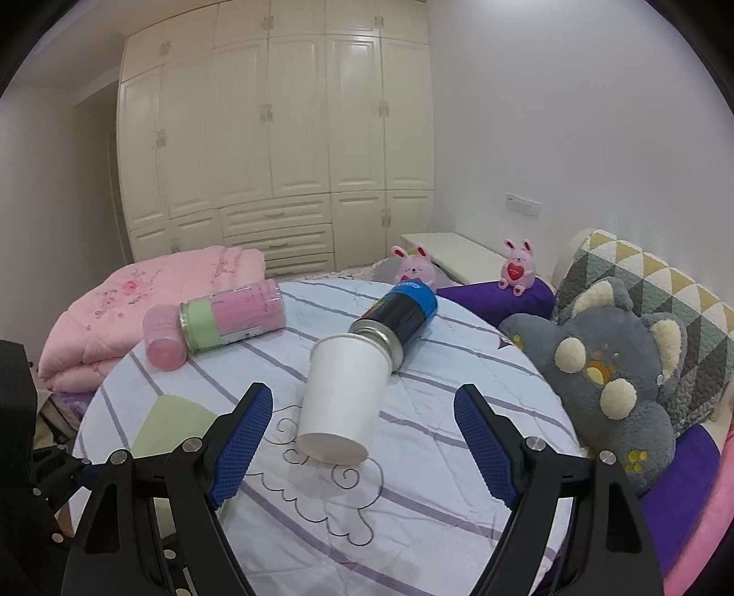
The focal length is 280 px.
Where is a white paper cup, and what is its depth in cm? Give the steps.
Location: (350, 369)
Opposite edges: (306, 389), (379, 408)
Size in the image = √((379 − 306)² + (408 − 389)²) = 75 px
True size ≈ 5.7 cm
Distance from the camera = focal length × true size / size in the image = 280 × 5.7 / 75 = 21.3 cm
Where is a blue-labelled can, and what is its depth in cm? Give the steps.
Location: (406, 309)
Opposite edges: (378, 300), (417, 334)
Size in the image = √((417 − 378)² + (334 − 300)²) = 52 px
True size ≈ 5.4 cm
Distance from the camera = focal length × true size / size in the image = 280 × 5.4 / 52 = 29.1 cm
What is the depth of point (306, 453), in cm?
19.4
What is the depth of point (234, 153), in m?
1.524
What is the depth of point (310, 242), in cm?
194.9
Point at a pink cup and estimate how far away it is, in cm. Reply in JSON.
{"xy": [166, 352], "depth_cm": 27.8}
